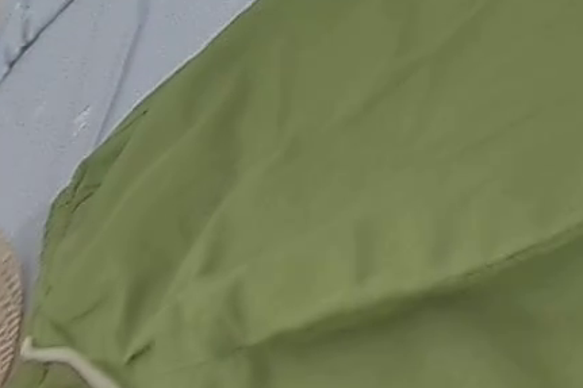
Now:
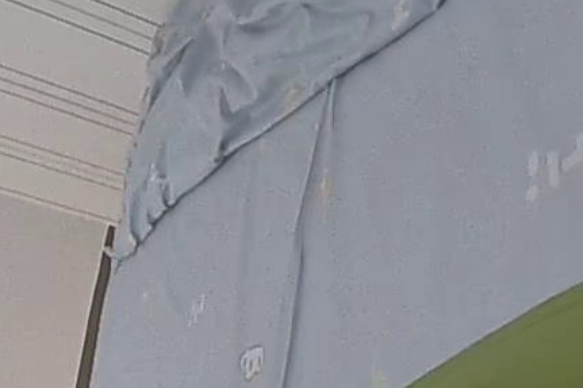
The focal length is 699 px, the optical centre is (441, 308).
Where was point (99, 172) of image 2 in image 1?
out of view
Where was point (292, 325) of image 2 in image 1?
[124, 72]
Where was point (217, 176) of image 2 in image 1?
out of view
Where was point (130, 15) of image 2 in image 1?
out of view
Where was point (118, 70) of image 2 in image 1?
out of view
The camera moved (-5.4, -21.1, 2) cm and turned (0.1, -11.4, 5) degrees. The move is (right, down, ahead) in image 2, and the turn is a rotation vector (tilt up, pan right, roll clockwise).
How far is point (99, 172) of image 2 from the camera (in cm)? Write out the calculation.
Match in image 1: out of view, so can't triangulate
Depth ≈ 208.5 cm
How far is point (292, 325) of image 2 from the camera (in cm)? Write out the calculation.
Match in image 1: (124, 72)
Lens distortion: too large to triangulate
Depth ≈ 62.3 cm
